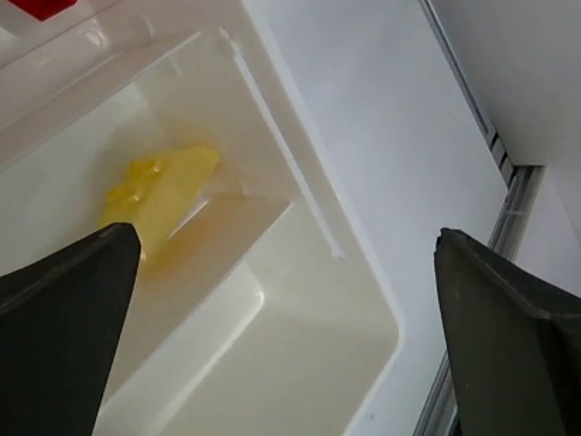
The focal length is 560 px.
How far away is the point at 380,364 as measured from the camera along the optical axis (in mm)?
272

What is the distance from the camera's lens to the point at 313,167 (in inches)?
9.26

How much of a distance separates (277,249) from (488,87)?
365 millimetres

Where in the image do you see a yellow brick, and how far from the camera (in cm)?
(161,186), 24.2 cm

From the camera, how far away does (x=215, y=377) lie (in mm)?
305

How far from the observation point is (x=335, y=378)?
0.901ft

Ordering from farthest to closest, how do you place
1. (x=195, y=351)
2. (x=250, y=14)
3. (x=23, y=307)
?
(x=195, y=351) > (x=250, y=14) > (x=23, y=307)

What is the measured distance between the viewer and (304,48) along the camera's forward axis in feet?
1.152

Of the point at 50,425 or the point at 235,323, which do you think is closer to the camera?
the point at 50,425

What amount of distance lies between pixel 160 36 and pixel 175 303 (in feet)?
0.369

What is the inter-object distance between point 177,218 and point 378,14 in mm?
247

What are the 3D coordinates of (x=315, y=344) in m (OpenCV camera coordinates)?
(0.013, 0.066, 0.296)

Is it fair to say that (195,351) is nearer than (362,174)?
Yes

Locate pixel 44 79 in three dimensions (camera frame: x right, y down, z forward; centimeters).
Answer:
(-10.5, -5.9, 23.5)

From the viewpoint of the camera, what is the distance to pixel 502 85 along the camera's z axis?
54.4cm

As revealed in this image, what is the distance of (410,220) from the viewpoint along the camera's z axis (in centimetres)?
44.4

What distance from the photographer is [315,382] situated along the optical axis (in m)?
0.278

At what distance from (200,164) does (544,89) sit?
0.405 metres
